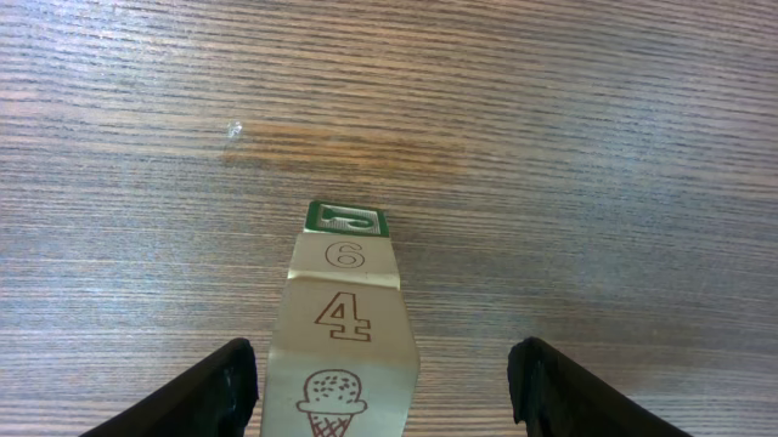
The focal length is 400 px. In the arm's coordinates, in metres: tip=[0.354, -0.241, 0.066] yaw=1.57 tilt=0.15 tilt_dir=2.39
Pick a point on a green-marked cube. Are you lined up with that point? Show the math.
Green-marked cube: pixel (347, 219)
Where the gripper would land: (386, 359)
Gap right in the picture ~ -0.009 m
Gap up in the picture ~ 0.014 m
Picture right, in the arm's axes = (cos(yaw), sin(yaw)) = (cos(1.57), sin(1.57)) = (0.001, 1.000)
Picture up, in the arm's axes = (-sin(yaw), cos(yaw)) = (-1.000, 0.001)
Move = gap right * picture right + gap up * picture up = -0.009 * (0.001, 1.000) + 0.014 * (-1.000, 0.001) = (-0.014, -0.009) m
New position = tip + move = (0.354, -0.241) + (-0.014, -0.009) = (0.340, -0.250) m
Length of the move = sqrt((-0.014)**2 + (-0.009)**2) = 0.017 m
Lined up (within 0.02 m)? 0.017 < 0.02, so yes
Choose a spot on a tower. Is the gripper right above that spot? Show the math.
Tower: pixel (347, 317)
Where the gripper would land: (386, 359)
Gap right in the picture ~ -0.009 m
Gap up in the picture ~ 0.013 m
Picture right, in the arm's axes = (cos(yaw), sin(yaw)) = (cos(1.57), sin(1.57)) = (0.001, 1.000)
Picture up, in the arm's axes = (-sin(yaw), cos(yaw)) = (-1.000, 0.001)
Move = gap right * picture right + gap up * picture up = -0.009 * (0.001, 1.000) + 0.013 * (-1.000, 0.001) = (-0.013, -0.009) m
New position = tip + move = (0.354, -0.241) + (-0.013, -0.009) = (0.341, -0.250) m
Length of the move = sqrt((-0.013)**2 + (-0.009)**2) = 0.016 m
Lined up (within 0.02 m)? 0.016 < 0.02, so yes
